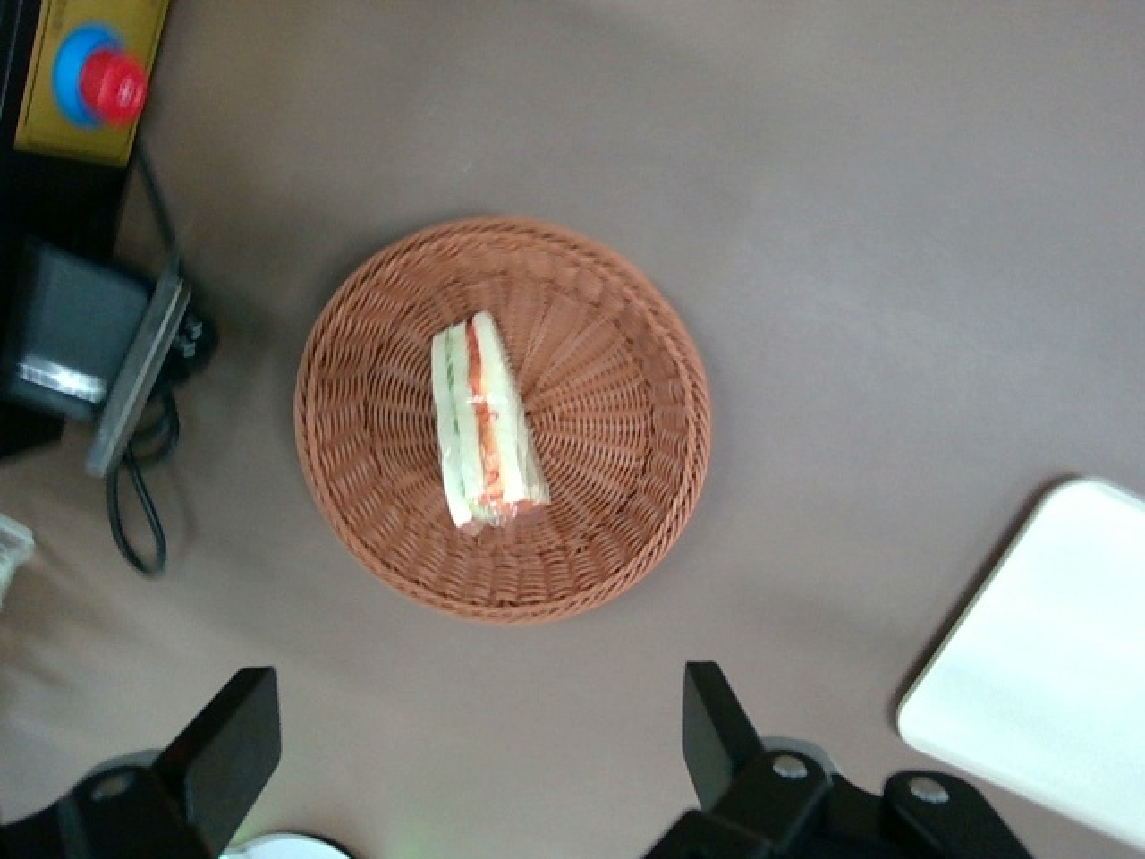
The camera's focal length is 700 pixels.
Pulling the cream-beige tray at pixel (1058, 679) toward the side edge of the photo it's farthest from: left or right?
Left.
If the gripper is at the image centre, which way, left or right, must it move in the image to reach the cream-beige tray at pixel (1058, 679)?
Right.
